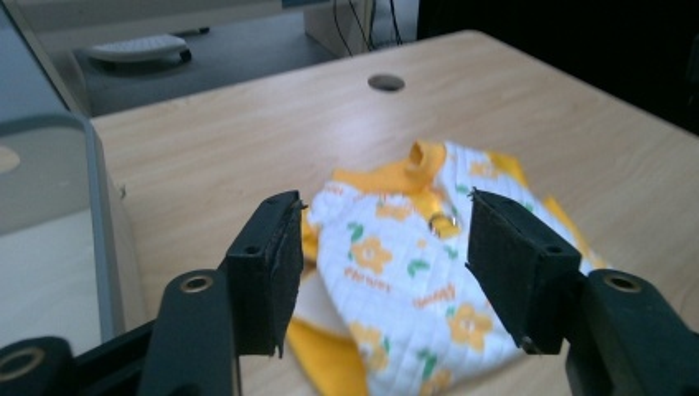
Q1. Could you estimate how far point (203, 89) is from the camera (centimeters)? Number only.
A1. 146.6

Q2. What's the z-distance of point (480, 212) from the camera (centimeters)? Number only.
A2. 9.3

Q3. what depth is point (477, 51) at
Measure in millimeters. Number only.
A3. 547

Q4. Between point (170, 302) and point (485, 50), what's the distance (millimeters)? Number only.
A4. 599

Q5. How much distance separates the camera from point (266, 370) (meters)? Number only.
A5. 0.216

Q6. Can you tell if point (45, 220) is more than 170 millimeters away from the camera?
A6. yes

